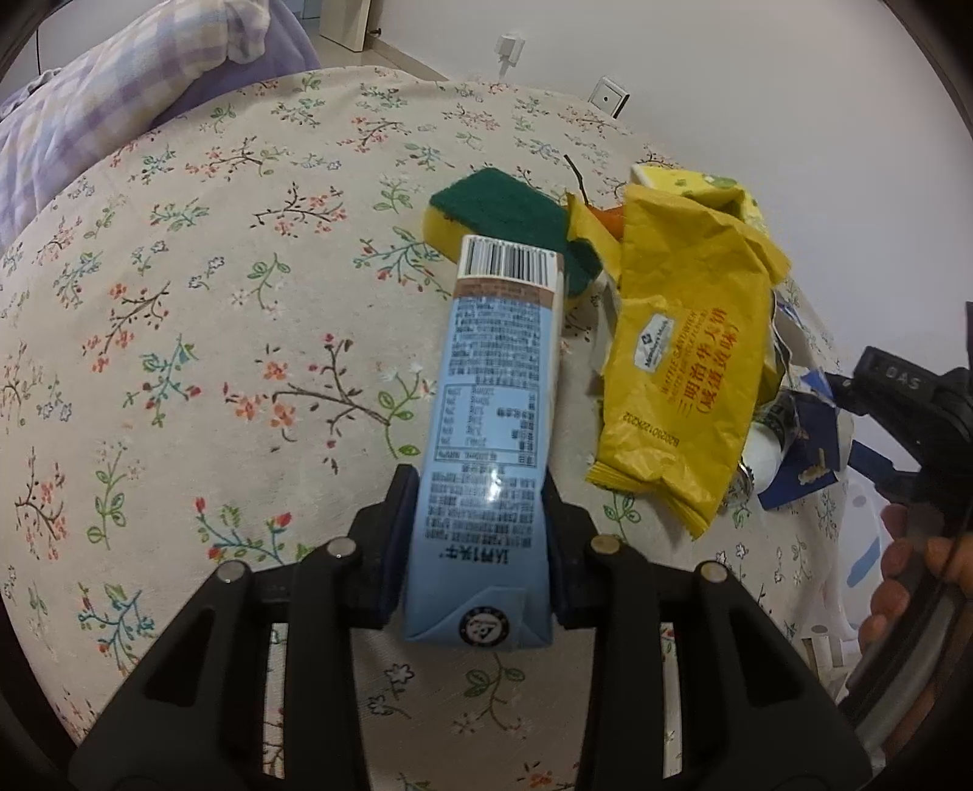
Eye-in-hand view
Measuring horizontal pixel position from the image's left edge, is the yellow plastic packet near column 684, row 366 nearer to that edge than the light blue packet near column 478, row 553?
a: yes
b: no
Answer:
b
Is it correct to say that the yellow plastic packet near column 684, row 366 sits farther from the camera than the light blue packet near column 478, row 553?
a: yes
b: no
Answer:
a
Reading the image from right to left, which do you come to first, the yellow plastic packet near column 684, row 366 or the light blue packet near column 478, row 553?
a: the yellow plastic packet
b: the light blue packet
Answer:
a
Reading the image from its top edge downward, does the yellow plastic packet near column 684, row 366 come before the light blue packet near column 478, row 553?
a: no
b: yes
Answer:
b
